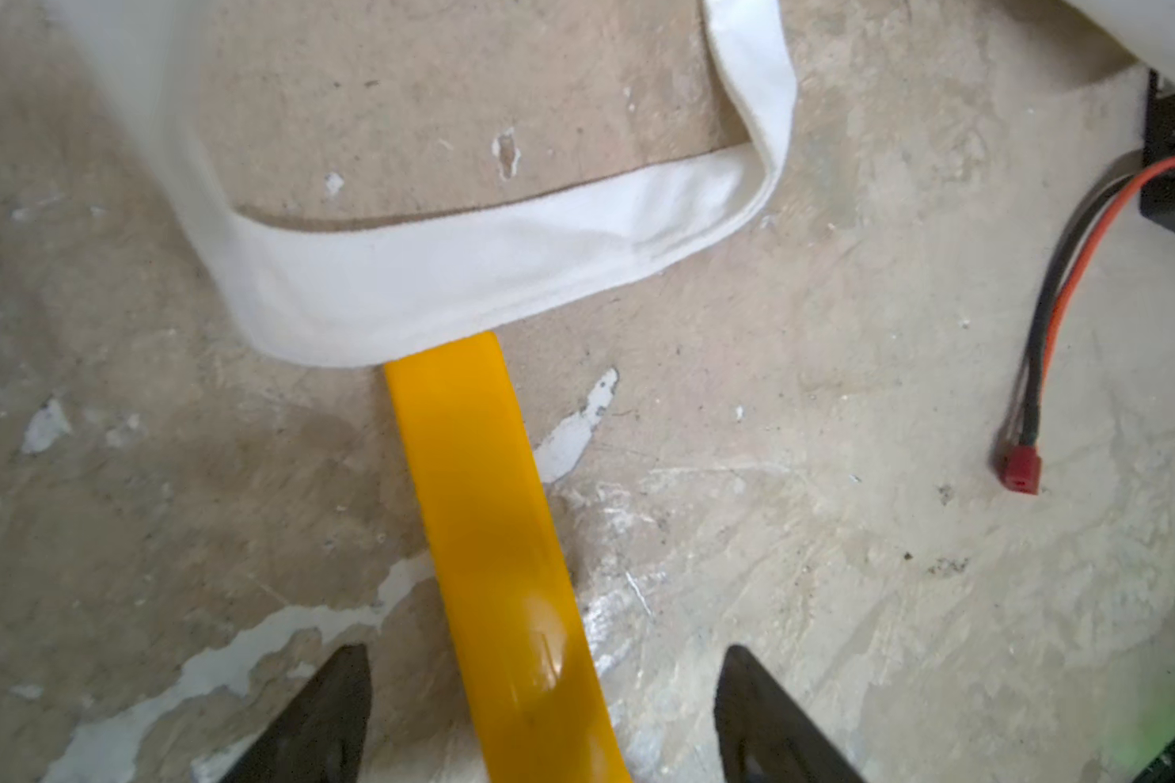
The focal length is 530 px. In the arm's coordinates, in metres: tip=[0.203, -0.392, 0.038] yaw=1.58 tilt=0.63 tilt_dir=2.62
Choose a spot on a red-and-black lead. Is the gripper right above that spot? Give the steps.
Red-and-black lead: pixel (1051, 305)
Going straight down, the gripper lands at: (531, 655)
Offset right in the image ≈ 0.191 m
Offset up in the image ≈ 0.078 m
Image right, in the arm's axes = (cos(yaw), sin(yaw)) = (cos(1.58), sin(1.58)) = (-0.009, 1.000)
Image up, in the arm's axes = (-sin(yaw), cos(yaw)) = (-1.000, -0.009)
Move = offset right * image right + offset up * image up = 0.191 * (-0.009, 1.000) + 0.078 * (-1.000, -0.009) = (-0.080, 0.190) m
Target = tip + move = (0.203, -0.392) + (-0.080, 0.190) = (0.123, -0.202) m
Distance to move = sqrt((-0.080)^2 + 0.190^2) = 0.206 m
Lined up (within 0.02 m)? 0.206 >= 0.02, so no
